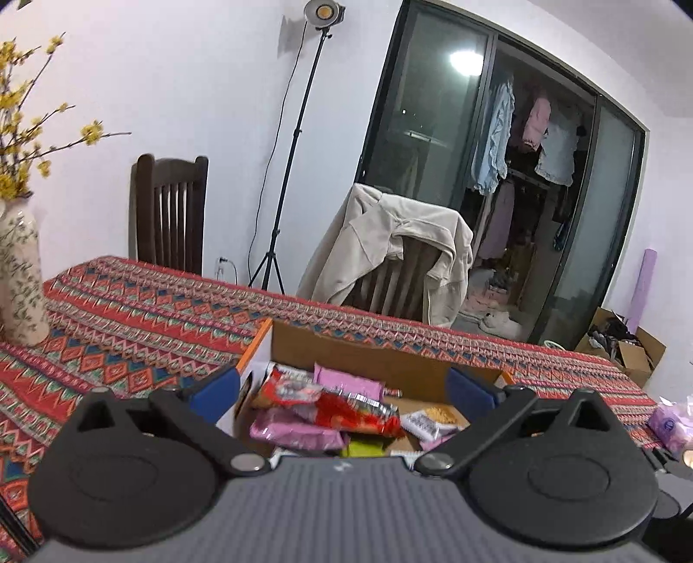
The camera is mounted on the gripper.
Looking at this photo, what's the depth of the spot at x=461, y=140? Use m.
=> about 1.841 metres
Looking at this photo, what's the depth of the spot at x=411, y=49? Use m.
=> about 1.615 metres
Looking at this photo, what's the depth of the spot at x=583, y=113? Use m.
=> about 2.050 metres
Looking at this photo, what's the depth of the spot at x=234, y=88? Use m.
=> about 1.034 metres
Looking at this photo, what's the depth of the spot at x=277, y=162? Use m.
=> about 1.619 metres
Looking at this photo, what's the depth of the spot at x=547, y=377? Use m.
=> about 0.559 metres
